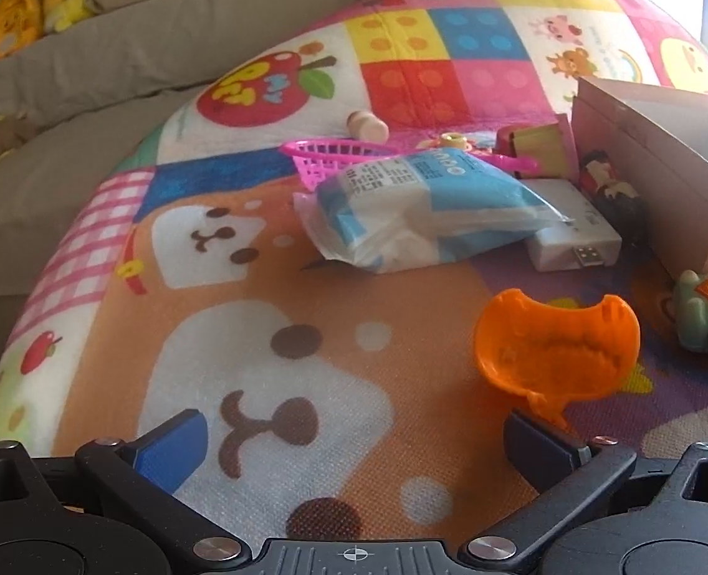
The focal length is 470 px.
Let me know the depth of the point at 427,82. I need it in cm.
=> 43.7 centimeters.
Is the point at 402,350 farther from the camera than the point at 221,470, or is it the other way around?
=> The point at 402,350.
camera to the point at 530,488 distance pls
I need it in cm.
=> 13.5 centimeters.
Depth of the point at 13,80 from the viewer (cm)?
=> 103.0 centimeters.
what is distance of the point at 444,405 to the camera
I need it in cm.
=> 16.8 centimeters.
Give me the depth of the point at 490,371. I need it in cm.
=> 15.4 centimeters.
